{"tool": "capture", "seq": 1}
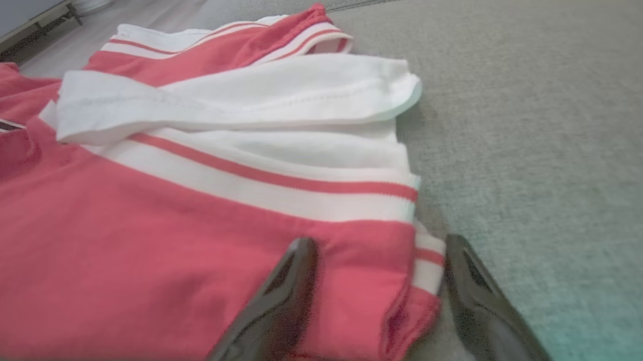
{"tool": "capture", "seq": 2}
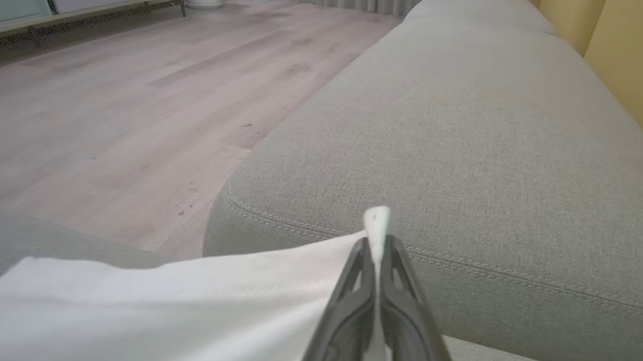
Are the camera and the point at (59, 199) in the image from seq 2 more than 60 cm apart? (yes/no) Yes
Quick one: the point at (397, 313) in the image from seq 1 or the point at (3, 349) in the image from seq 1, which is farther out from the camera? Of the point at (3, 349) in the image from seq 1 and the point at (397, 313) in the image from seq 1, the more distant from the viewpoint is the point at (3, 349) in the image from seq 1.
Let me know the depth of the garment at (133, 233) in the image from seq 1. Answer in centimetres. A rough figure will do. From where the picture was taken, the garment at (133, 233) in the image from seq 1 is about 11 cm away.
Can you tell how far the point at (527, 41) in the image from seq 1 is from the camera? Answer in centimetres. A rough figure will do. The distance from the camera to the point at (527, 41) in the image from seq 1 is 17 cm.
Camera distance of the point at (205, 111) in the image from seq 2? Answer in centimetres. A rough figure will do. The camera depth at the point at (205, 111) in the image from seq 2 is 137 cm.
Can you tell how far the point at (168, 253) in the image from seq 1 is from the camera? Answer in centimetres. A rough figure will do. From the look of it, the point at (168, 253) in the image from seq 1 is 10 cm from the camera.
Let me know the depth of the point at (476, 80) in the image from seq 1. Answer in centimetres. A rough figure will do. The point at (476, 80) in the image from seq 1 is at a depth of 15 cm.
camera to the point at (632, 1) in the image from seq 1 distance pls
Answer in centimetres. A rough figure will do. Seen from the camera, the point at (632, 1) in the image from seq 1 lies at a depth of 18 cm.
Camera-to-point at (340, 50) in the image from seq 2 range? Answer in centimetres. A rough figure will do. Relative to the camera, the point at (340, 50) in the image from seq 2 sits at a depth of 210 cm.
